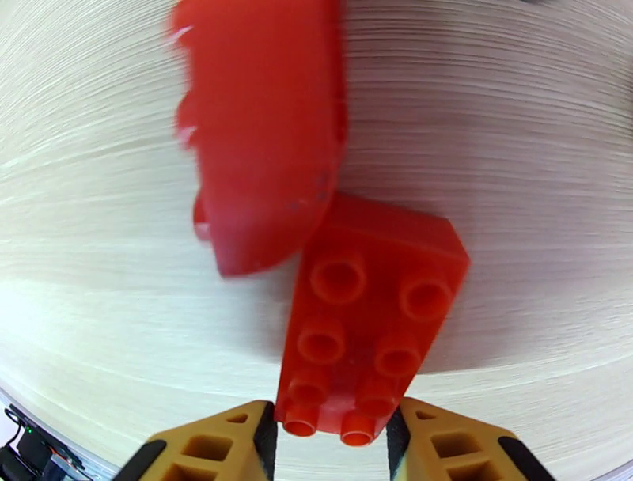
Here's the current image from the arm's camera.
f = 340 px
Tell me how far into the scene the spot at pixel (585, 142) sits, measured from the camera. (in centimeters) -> 5.8 cm
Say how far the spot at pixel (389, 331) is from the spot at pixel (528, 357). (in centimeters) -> 6.2 cm
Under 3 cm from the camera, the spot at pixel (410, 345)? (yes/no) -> No
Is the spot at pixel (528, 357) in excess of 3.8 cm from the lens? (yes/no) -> Yes
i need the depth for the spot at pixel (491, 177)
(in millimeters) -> 67 mm
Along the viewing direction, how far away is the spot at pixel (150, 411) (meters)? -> 0.137 m
